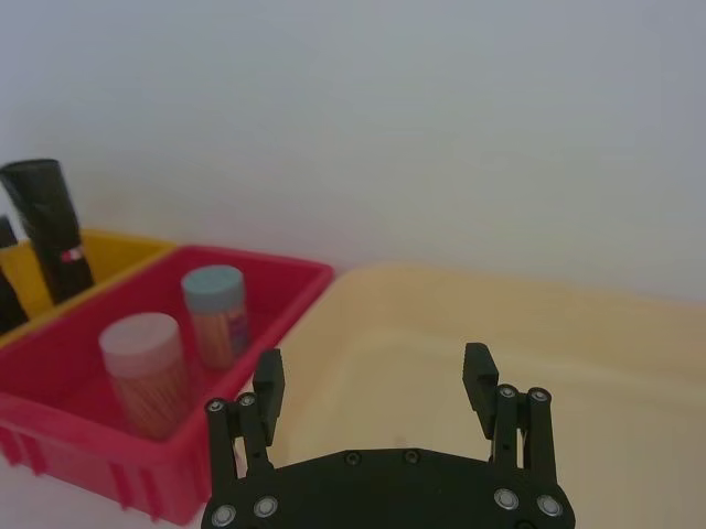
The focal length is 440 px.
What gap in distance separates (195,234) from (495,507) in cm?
43.0

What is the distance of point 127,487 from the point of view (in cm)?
24.8

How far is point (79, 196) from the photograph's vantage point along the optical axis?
49.3 cm

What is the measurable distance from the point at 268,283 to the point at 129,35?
267 mm

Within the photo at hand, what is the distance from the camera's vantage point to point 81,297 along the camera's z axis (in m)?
0.36

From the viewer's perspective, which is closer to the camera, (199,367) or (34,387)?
(34,387)

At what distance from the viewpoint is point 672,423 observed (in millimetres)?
298

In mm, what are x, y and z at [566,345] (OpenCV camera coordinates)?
(173, 66, 353)

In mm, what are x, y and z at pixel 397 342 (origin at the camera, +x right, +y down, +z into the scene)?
(39, 72, 401)

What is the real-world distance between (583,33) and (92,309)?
42.9cm

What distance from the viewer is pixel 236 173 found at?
0.42m

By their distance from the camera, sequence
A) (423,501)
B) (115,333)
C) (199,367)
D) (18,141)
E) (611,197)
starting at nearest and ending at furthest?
1. (423,501)
2. (115,333)
3. (611,197)
4. (199,367)
5. (18,141)

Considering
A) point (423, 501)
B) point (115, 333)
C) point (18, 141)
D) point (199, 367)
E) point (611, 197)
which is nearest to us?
point (423, 501)

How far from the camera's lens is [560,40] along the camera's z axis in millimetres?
306

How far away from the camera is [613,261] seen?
1.136 feet

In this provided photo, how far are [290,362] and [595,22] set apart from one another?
0.31 metres

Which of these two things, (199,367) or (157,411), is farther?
(199,367)

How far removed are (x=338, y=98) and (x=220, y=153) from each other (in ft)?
0.44

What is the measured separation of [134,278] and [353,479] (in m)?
0.35

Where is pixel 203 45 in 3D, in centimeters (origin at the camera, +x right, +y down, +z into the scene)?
(-13.5, -19.6, 38.4)

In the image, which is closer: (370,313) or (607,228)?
(607,228)

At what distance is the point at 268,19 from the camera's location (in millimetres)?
358

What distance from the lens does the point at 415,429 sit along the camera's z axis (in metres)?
0.32
